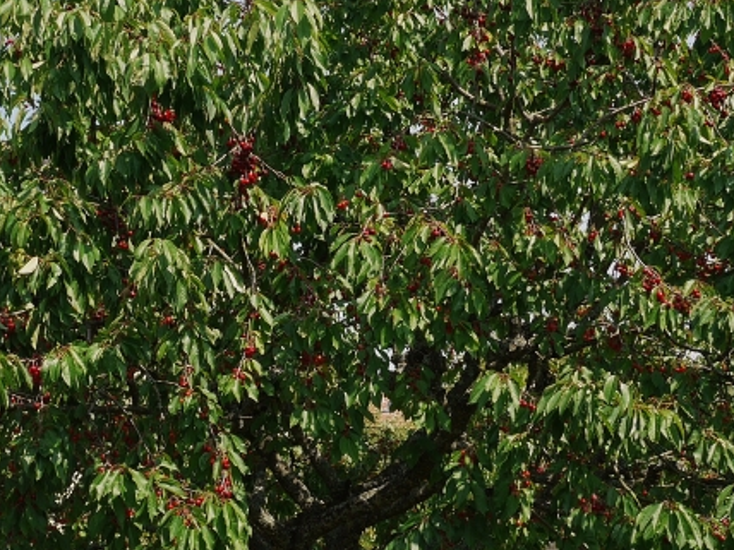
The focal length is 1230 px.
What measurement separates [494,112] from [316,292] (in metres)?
2.20

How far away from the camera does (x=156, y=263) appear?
6.31 metres

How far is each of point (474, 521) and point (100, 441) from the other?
2270 millimetres

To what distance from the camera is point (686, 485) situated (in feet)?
24.9

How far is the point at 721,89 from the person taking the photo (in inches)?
297

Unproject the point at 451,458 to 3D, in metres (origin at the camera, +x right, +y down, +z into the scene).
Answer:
(0.53, 1.15, 7.72)

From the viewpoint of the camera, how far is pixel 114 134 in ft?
23.0

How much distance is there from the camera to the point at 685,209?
711cm

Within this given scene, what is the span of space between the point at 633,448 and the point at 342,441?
1.65m

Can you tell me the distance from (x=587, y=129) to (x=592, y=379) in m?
1.83

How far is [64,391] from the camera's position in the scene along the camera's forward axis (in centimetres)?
660

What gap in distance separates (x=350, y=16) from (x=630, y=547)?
4.17 m

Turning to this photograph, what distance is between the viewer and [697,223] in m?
7.82

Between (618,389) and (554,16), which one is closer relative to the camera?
(618,389)

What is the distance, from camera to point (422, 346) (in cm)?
865

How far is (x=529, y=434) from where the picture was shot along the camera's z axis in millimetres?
7275

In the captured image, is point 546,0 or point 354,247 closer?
point 354,247

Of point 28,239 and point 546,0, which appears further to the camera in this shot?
point 546,0

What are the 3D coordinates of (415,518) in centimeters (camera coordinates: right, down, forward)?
(33, 164, 825)

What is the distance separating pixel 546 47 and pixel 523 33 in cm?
32

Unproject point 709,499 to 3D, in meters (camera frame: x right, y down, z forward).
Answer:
(2.05, 1.35, 7.44)
